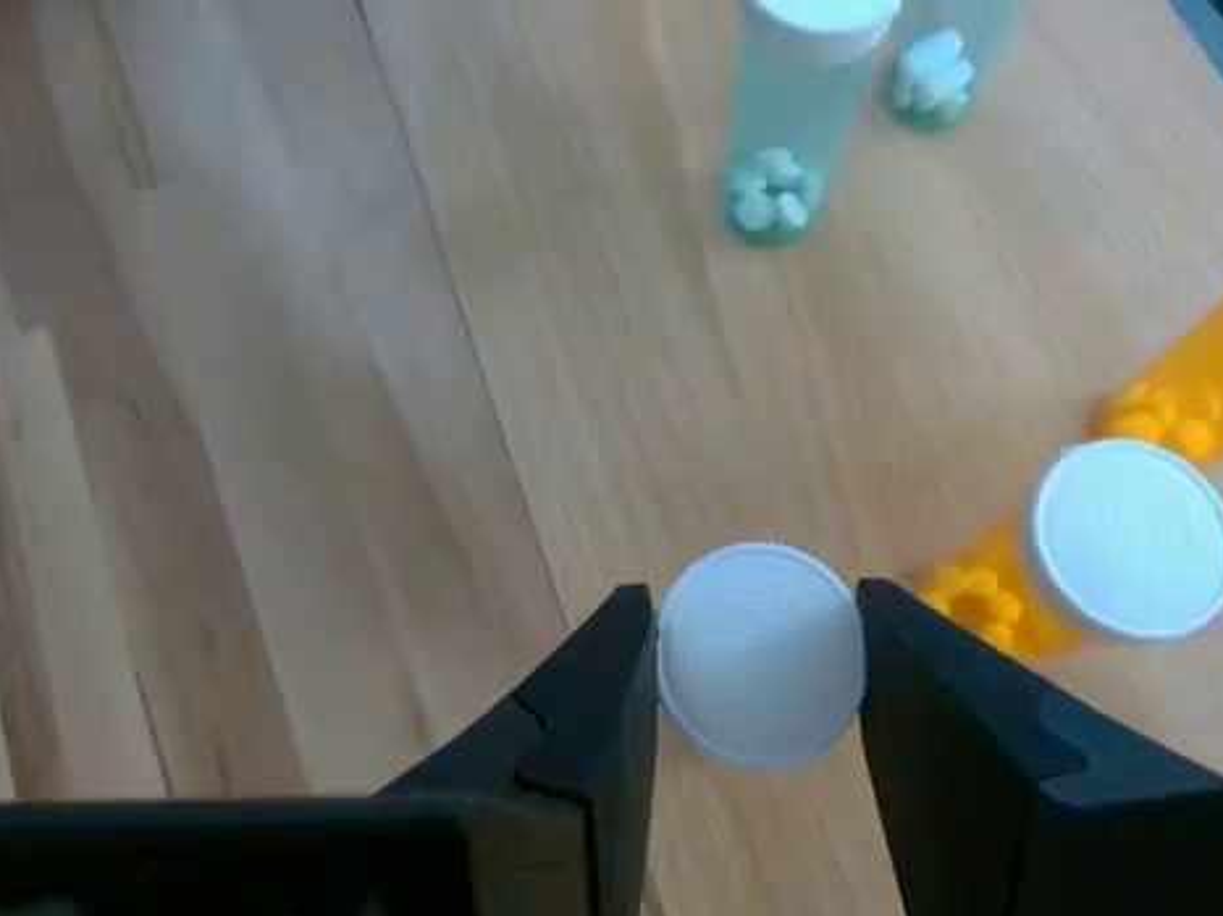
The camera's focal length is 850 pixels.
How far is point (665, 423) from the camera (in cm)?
17.5
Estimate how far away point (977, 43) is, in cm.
18.7
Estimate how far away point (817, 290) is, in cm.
18.8
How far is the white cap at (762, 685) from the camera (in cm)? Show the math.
Physical size ≈ 2.6 cm
Edge pixels: (762, 544), (762, 767)
Size in the image = 767 − 544 = 223 px
Distance from the camera = focal length × physical size ÷ size in the image = 850 × 2.6 ÷ 223 = 9.9 cm
